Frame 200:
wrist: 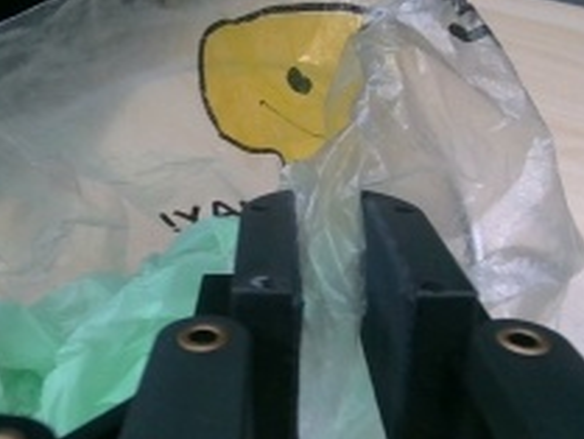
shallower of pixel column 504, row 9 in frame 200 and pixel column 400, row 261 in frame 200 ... Pixel column 400, row 261 in frame 200
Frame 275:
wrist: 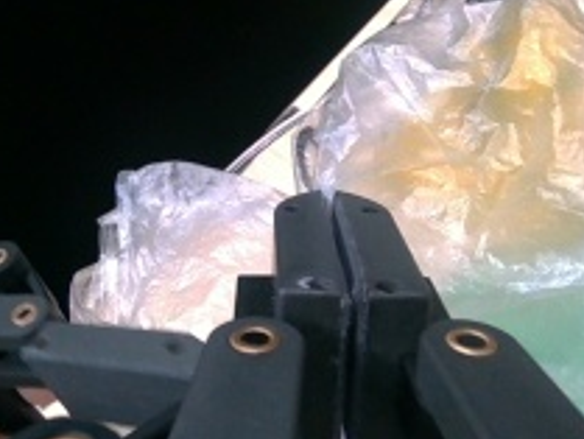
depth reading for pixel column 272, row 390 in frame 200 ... 3 in
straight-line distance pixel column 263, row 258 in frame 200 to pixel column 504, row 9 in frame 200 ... 15 in
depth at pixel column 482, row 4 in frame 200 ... 17 in
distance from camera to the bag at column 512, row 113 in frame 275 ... 6 in
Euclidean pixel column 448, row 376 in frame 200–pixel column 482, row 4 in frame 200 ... 16 in
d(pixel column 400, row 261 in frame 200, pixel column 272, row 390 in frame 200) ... 1 in
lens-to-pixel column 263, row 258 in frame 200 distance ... 3 in
